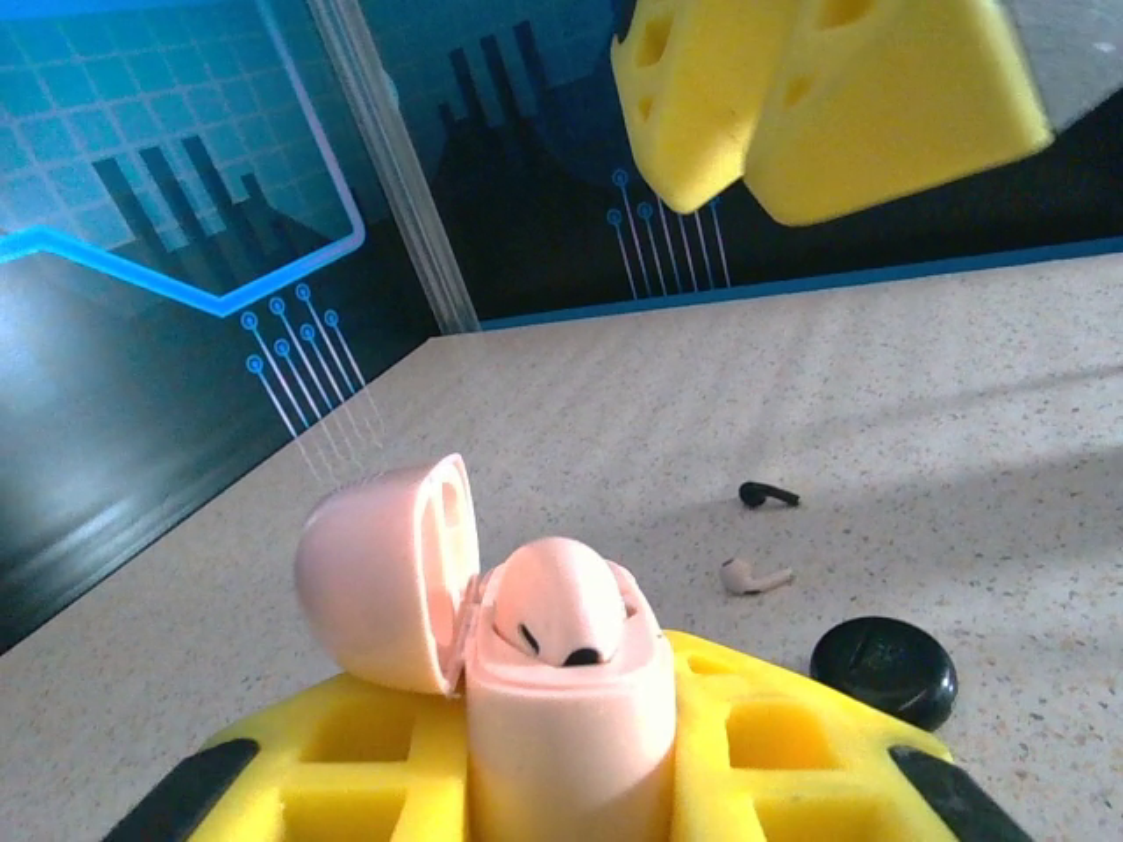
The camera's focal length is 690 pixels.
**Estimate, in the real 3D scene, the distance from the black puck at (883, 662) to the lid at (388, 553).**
Around 0.237 m

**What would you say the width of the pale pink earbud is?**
Around 0.013 m

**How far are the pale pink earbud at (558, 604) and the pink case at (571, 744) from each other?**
Around 0.012 m

